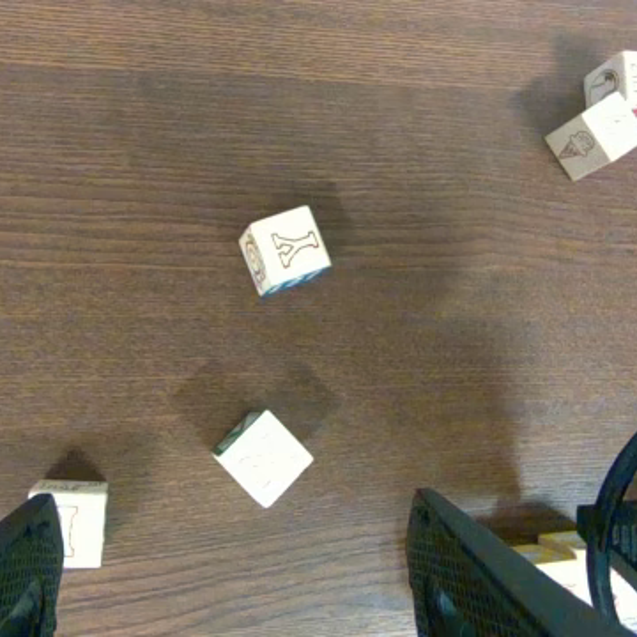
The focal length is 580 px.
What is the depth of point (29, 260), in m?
0.27
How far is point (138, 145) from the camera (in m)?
0.29
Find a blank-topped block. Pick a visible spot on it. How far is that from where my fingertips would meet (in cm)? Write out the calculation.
Where the fingertips would meet: pixel (232, 522), depth ≈ 9.5 cm
Blank-topped block: pixel (264, 455), depth ≈ 24.6 cm
Forward = object depth − fingertip depth = 24.6 − 9.5 = 15.1 cm
Right of the fingertips ≈ 1.2 cm
Down from the fingertips ≈ 2.4 cm
Total distance = √(forward² + right² + down²) = √(15.1² + 1.2² + 2.4²) = 15.3 cm
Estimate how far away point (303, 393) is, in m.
0.28
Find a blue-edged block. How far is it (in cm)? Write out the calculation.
Position in the image: (287, 252)
Opposite edges: (271, 217), (296, 283)
Span in the image = √((296 − 271)² + (283 − 217)²) = 71 px
Actual span ≈ 3.2 cm
Distance from the camera = focal length × actual span / span in the image = 580 × 3.2 / 71 = 26.1 cm
